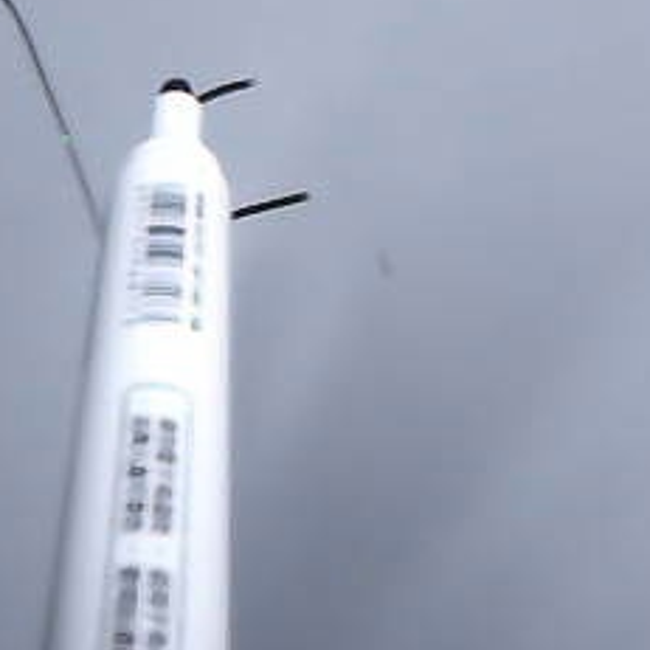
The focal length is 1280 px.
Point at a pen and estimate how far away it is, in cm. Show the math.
Pixel: (139, 521)
Edge pixels: (67, 509), (229, 530)
Apparent span = √((229 − 67)² + (530 − 509)²) = 163 px
True span ≈ 1.4 cm
Depth = focal length × true span / apparent span = 1280 × 1.4 / 163 = 11.0 cm
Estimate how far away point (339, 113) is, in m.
0.273
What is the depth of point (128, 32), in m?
0.285
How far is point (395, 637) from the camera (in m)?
0.348
